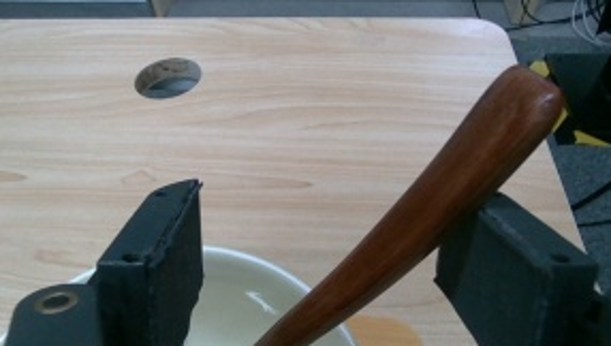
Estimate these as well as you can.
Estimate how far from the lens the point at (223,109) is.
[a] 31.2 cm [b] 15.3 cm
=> a
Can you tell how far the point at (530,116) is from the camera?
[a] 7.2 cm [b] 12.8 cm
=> a
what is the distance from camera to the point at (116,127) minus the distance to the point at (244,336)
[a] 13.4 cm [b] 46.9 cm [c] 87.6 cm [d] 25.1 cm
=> a
